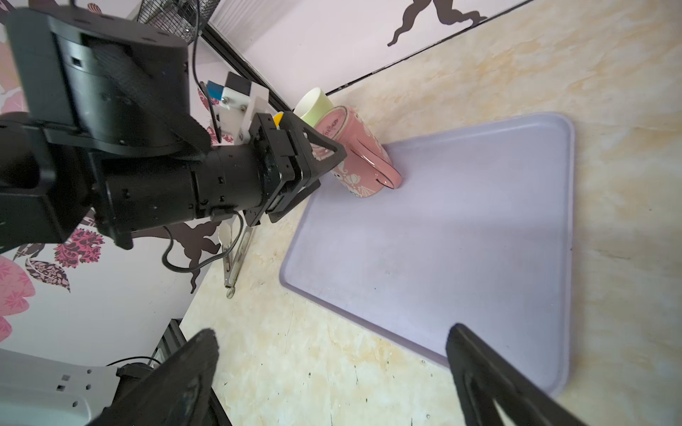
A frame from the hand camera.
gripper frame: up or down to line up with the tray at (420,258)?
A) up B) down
B)
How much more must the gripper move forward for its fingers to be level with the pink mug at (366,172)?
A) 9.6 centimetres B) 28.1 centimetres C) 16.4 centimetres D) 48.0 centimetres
B)
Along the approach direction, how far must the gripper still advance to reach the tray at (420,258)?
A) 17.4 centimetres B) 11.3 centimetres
A)
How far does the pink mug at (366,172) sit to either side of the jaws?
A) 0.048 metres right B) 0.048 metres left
A)
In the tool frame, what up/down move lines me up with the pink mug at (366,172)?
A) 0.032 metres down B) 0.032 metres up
A)
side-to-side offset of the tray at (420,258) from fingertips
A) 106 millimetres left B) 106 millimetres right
B)
